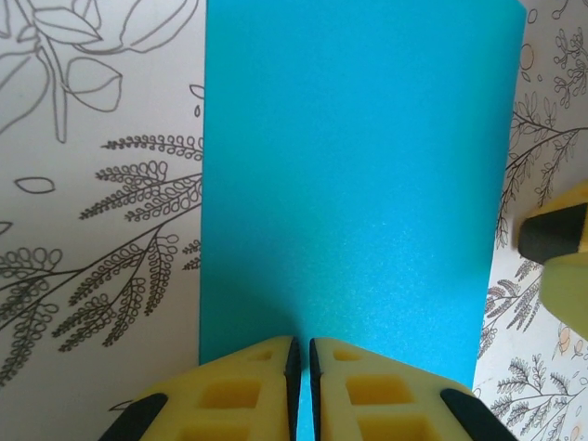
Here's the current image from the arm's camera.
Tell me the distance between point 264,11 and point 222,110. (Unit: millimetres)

24 mm

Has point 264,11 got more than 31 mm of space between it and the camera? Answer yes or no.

Yes

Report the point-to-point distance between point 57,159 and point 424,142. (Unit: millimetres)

92 mm

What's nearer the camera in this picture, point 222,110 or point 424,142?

Point 222,110

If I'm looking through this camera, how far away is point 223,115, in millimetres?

77 mm

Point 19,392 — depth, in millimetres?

66 mm

